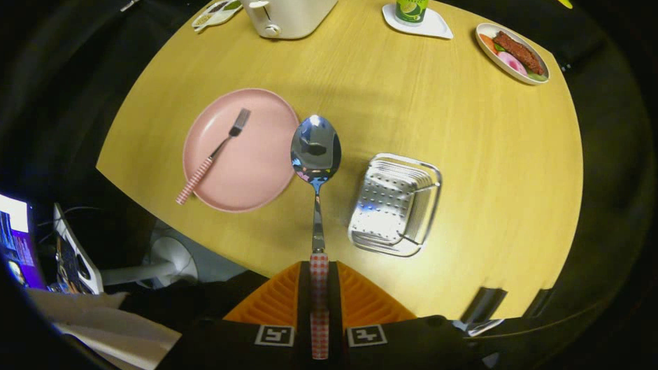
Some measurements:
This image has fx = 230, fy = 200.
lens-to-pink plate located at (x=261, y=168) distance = 12.7 inches
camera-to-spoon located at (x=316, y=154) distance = 6.8 inches
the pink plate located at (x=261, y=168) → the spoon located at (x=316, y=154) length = 6.8 inches
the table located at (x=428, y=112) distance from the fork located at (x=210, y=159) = 13.6 inches
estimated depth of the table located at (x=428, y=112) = 12.3 inches
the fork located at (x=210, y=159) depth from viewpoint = 12.6 inches
